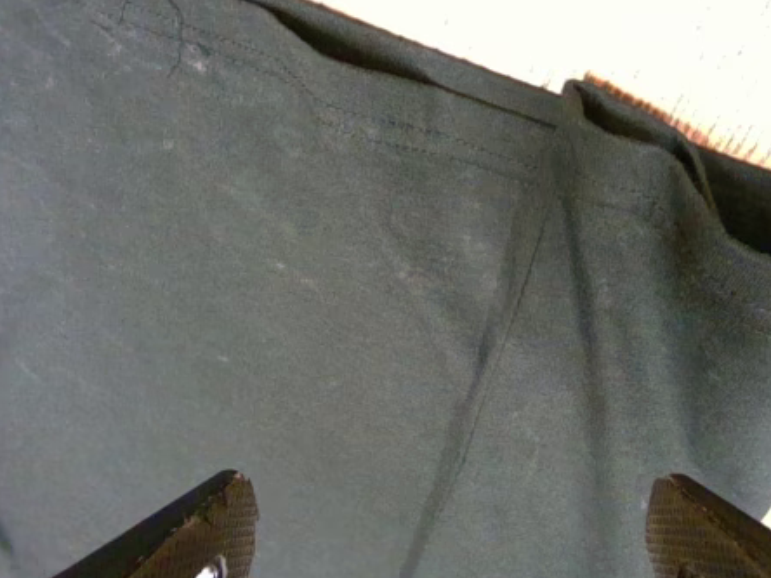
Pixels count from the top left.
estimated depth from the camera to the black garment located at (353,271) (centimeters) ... 19
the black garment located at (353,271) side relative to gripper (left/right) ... left
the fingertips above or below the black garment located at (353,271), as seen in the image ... below
